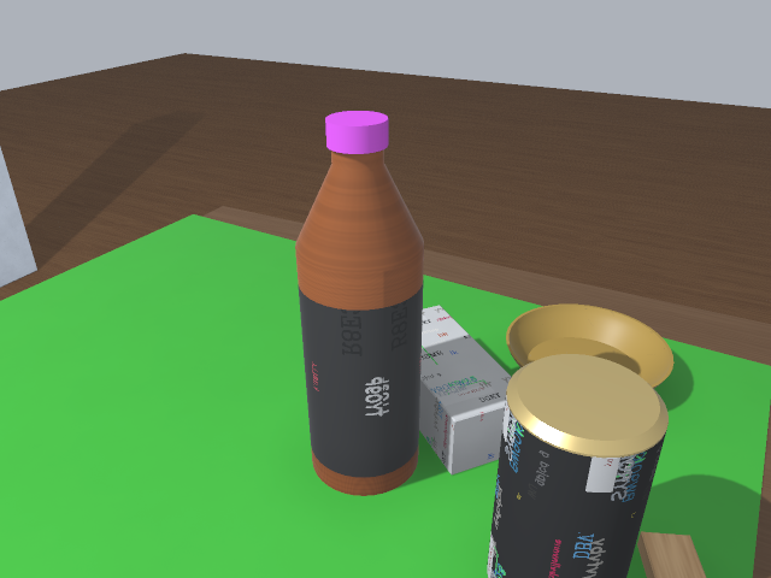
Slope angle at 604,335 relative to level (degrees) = 47
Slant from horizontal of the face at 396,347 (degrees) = 90
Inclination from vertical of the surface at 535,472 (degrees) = 0
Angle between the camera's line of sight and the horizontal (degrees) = 29
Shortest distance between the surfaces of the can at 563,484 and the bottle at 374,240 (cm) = 6.8
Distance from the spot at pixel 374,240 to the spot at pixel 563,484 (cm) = 13.7
